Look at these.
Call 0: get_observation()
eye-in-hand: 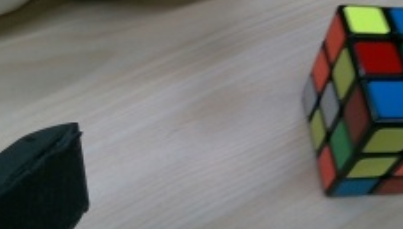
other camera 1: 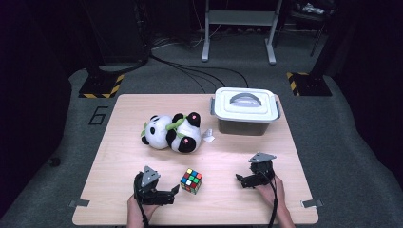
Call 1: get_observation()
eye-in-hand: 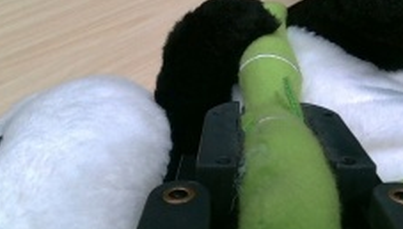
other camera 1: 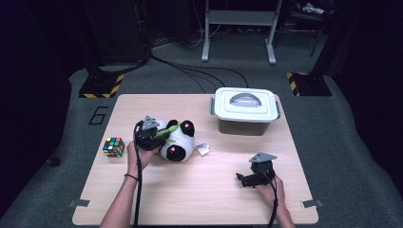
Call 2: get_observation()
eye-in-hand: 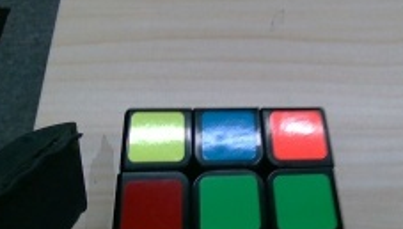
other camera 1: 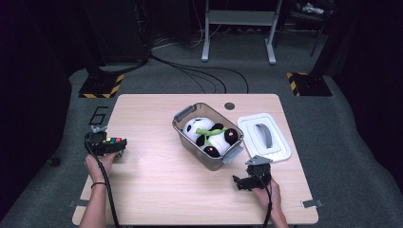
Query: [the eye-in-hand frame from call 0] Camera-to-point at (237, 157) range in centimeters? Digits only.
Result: 17.3
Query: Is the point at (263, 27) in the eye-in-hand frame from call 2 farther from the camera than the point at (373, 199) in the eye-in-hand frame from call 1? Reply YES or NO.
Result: YES
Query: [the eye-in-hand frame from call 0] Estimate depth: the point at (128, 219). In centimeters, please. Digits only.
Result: 15.7
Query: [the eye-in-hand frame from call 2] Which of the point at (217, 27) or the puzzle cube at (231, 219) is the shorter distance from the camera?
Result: puzzle cube at (231, 219)
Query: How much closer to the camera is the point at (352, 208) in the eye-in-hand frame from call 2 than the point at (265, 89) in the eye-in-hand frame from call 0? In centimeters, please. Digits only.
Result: 4.5
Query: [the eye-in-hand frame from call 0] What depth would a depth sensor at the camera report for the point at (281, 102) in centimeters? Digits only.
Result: 19.0
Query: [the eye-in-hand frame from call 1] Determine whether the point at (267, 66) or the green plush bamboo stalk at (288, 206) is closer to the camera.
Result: green plush bamboo stalk at (288, 206)
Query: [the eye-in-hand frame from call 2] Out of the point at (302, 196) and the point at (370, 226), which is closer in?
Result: point at (302, 196)
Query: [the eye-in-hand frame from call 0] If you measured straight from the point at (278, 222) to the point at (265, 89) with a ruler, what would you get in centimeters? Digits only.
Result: 6.9
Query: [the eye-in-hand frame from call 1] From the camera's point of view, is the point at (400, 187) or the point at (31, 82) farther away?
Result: point at (31, 82)
